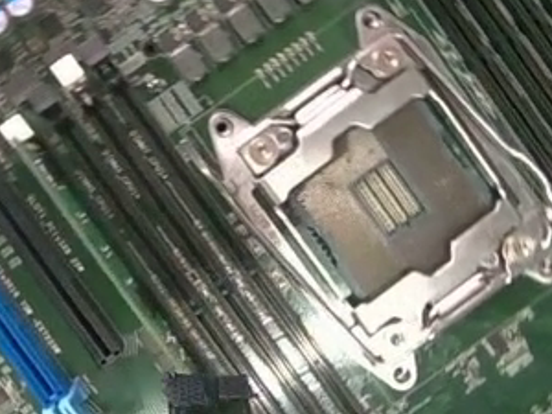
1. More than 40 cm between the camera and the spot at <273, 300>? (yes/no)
no
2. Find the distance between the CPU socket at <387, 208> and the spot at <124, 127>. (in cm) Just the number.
8.4
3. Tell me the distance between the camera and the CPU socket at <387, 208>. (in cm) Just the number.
23.0
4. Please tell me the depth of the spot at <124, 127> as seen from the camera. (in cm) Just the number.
21.6
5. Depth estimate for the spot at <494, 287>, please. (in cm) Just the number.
23.4
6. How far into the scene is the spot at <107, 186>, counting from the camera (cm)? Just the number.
21.4
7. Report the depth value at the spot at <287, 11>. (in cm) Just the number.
21.5
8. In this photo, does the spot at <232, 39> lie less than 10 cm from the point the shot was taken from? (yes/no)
no
